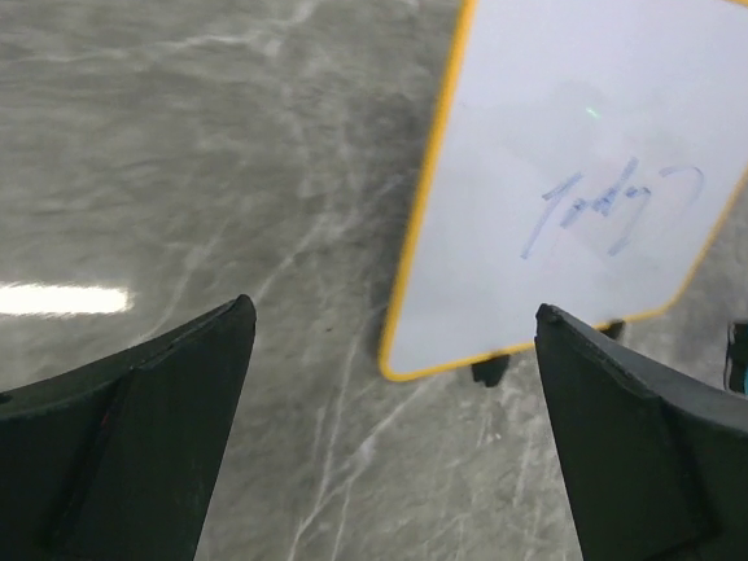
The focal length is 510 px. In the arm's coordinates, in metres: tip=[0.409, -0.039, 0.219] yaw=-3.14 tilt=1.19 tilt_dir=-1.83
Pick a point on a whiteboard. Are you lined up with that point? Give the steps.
Whiteboard: pixel (620, 87)
Spot straight below the gripper: (230, 343)
Gap right in the picture: about 0.179 m
Gap up in the picture: about 0.154 m
Picture right, in the arm's axes = (cos(yaw), sin(yaw)) = (cos(-3.14), sin(-3.14)) = (-1.000, -0.002)
Picture up, in the arm's axes = (-sin(yaw), cos(yaw)) = (0.002, -1.000)
Move = gap right * picture right + gap up * picture up = 0.179 * (-1.000, -0.002) + 0.154 * (0.002, -1.000) = (-0.179, -0.154) m
New position = tip + move = (0.409, -0.039) + (-0.179, -0.154) = (0.230, -0.193) m
Distance to move = sqrt((-0.179)^2 + (-0.154)^2) = 0.236 m
Lined up (within 0.02 m)? 0.236 >= 0.02, so no
